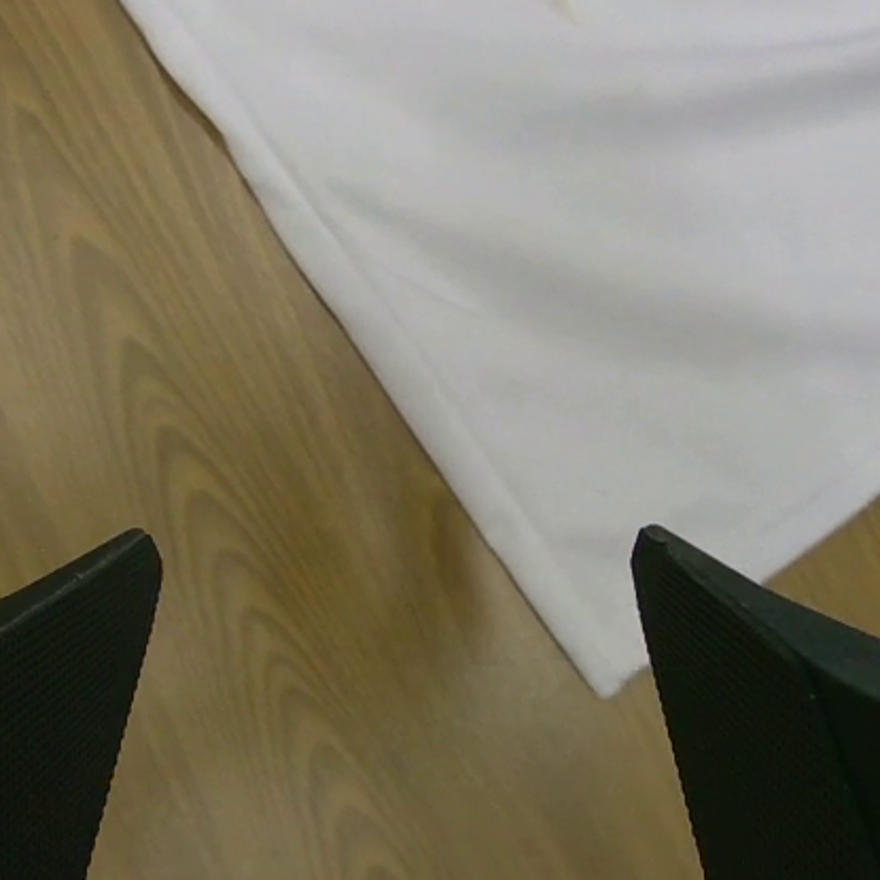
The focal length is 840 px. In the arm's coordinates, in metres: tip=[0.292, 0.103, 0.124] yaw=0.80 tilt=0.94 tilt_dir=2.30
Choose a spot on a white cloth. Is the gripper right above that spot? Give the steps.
White cloth: pixel (688, 221)
Going straight down, the gripper lands at: (368, 523)
Error right in the image ≈ 0.105 m
Error up in the image ≈ 0.097 m
Image right, in the arm's axes = (cos(yaw), sin(yaw)) = (cos(0.80), sin(0.80)) = (0.697, 0.717)
Image up, in the arm's axes = (-sin(yaw), cos(yaw)) = (-0.717, 0.697)
Move = error right × image right + error up × image up = 0.105 × (0.697, 0.717) + 0.097 × (-0.717, 0.697) = (0.004, 0.143) m
Goal = tip + move = (0.292, 0.103) + (0.004, 0.143) = (0.296, 0.246) m
Length of the move = √(0.004² + 0.143²) = 0.143 m
Lined up (within 0.02 m)? 0.143 ≥ 0.02, so no
